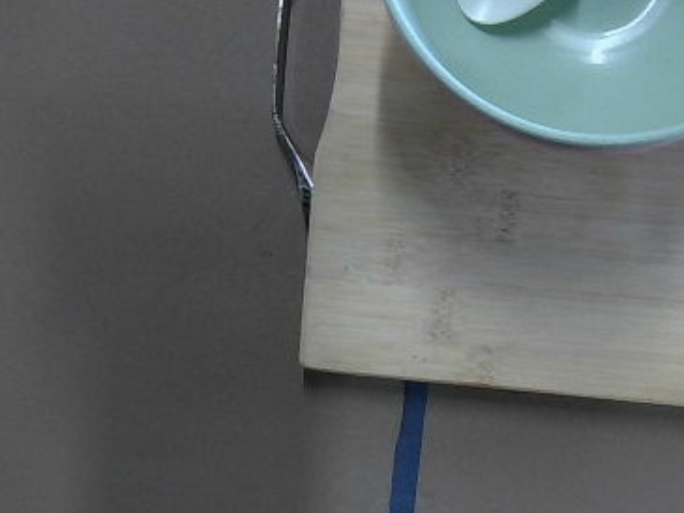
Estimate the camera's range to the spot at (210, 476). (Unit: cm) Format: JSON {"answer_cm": 33.5}
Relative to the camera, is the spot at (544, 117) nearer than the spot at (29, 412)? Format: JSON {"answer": true}
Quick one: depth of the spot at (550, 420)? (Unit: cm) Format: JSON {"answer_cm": 31.8}
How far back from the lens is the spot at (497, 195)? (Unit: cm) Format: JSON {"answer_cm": 31.3}
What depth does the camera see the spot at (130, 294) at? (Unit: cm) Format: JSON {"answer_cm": 33.9}
